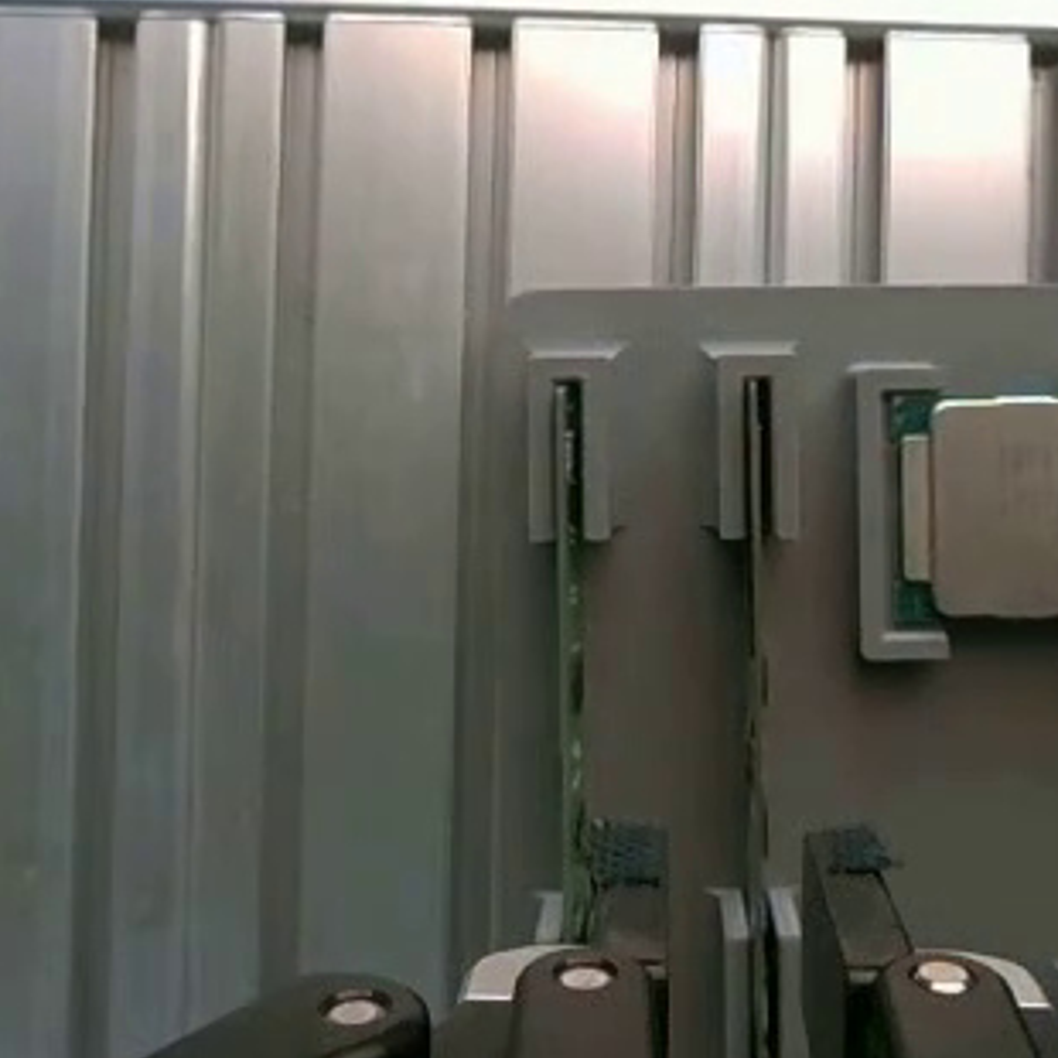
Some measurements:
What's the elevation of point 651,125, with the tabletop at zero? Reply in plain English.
Point 651,125 is 0.0 centimeters above the tabletop.

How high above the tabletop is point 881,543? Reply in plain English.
Measured up from the tabletop, point 881,543 is at 1.8 centimeters.

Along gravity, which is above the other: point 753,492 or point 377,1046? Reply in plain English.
Of point 753,492 and point 377,1046, point 377,1046 is higher.

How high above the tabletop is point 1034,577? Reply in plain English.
Point 1034,577 is 2.1 centimeters above the tabletop.

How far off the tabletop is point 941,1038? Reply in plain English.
Measured up from the tabletop, point 941,1038 is at 18.6 centimeters.

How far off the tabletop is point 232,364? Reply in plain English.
Relative to the tabletop, the height of point 232,364 is 0.0 centimeters.

